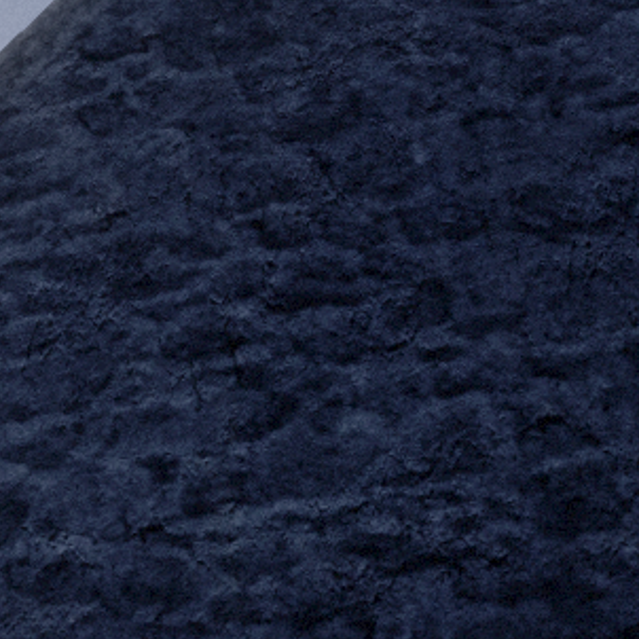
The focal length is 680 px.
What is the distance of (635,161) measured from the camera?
7.34ft

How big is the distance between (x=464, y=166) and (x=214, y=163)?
93 centimetres

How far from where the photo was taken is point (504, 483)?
202cm

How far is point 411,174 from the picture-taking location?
2452 millimetres

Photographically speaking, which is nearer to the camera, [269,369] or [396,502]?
[396,502]

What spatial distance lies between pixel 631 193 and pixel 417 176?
0.75 m

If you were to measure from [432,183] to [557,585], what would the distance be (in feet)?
4.65

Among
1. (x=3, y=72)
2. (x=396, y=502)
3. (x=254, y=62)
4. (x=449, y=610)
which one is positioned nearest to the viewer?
(x=449, y=610)

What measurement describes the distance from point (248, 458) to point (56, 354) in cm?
81

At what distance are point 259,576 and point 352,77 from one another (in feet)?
5.96

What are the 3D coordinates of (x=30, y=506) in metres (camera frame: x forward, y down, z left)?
(2.42, 0.63, 0.92)

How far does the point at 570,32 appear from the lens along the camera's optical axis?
2.47 metres

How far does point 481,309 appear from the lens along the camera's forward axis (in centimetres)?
222

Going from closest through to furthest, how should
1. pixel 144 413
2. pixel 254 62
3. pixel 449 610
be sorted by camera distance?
1. pixel 449 610
2. pixel 144 413
3. pixel 254 62

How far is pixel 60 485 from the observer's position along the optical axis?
2.42 meters

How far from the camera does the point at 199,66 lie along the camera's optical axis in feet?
9.34

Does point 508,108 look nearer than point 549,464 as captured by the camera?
No

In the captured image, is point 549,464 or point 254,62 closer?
point 549,464

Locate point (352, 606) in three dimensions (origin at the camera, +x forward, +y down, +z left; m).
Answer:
(2.04, 0.88, -0.11)

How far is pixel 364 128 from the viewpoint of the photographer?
101 inches

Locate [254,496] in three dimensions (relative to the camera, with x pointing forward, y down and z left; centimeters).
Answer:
(222, 58, 19)

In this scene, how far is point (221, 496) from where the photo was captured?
2.26m

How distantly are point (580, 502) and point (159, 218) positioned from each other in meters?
1.79
